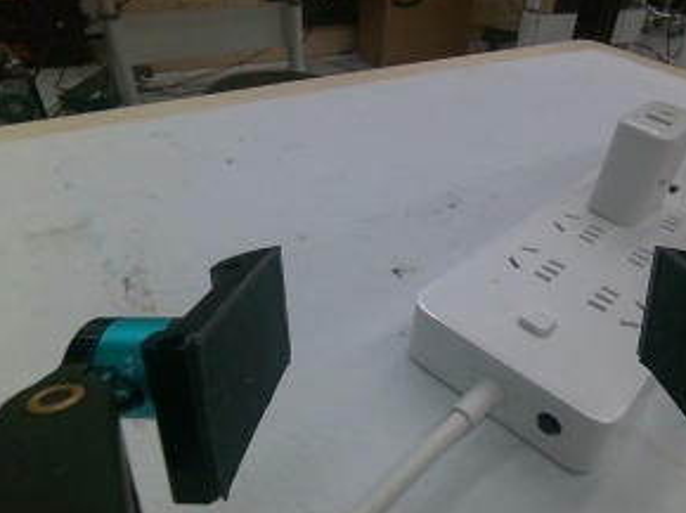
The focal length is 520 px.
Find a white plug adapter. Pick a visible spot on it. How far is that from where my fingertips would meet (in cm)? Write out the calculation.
Where the fingertips would meet: pixel (462, 308), depth ≈ 11.4 cm
White plug adapter: pixel (654, 135), depth ≈ 23.1 cm
Ahead = object depth - fingertip depth = 23.1 - 11.4 = 11.7 cm
Right of the fingertips ≈ 9.7 cm
Down from the fingertips ≈ -7.0 cm
Straight-line distance = sqrt(ahead^2 + right^2 + down^2) = sqrt(11.7^2 + 9.7^2 + (-7.0)^2) = 16.7 cm
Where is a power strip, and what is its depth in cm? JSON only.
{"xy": [528, 320], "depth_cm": 19.3}
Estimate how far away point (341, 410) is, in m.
0.19
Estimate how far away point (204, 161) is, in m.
0.33
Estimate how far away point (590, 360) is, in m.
0.18
